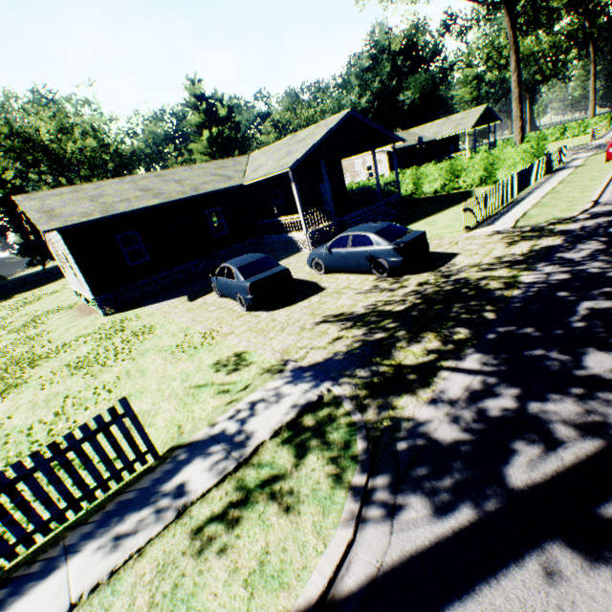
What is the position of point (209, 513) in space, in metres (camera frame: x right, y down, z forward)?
(-1.25, 2.69, 3.97)

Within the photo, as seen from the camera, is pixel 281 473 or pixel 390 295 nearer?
pixel 281 473

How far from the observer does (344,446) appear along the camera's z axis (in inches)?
173

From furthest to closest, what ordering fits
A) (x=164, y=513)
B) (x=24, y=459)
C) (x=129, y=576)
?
1. (x=24, y=459)
2. (x=164, y=513)
3. (x=129, y=576)

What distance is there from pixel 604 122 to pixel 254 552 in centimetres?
5535

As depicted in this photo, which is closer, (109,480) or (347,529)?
(347,529)

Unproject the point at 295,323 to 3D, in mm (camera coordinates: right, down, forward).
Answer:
(-322, 518, 8953)

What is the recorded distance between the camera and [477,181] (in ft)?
74.9

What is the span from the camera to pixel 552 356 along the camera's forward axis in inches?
201

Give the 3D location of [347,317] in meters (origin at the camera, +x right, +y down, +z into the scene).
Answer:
(1.14, 0.33, 8.42)

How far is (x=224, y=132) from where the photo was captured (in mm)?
55031

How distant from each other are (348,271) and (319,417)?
8.07m

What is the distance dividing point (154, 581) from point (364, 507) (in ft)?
8.11

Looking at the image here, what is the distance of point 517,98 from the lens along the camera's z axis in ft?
69.4

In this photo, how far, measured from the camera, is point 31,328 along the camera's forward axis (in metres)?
17.3

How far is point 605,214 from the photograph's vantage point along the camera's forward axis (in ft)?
35.2

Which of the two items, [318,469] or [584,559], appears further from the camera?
[318,469]

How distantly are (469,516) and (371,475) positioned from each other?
1.15 metres

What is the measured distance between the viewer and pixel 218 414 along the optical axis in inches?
228

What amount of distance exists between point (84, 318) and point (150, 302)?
3.79 m

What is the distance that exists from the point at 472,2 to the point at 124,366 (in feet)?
96.7

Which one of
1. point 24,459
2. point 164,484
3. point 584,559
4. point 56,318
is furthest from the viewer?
point 56,318

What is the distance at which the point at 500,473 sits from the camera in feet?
11.8
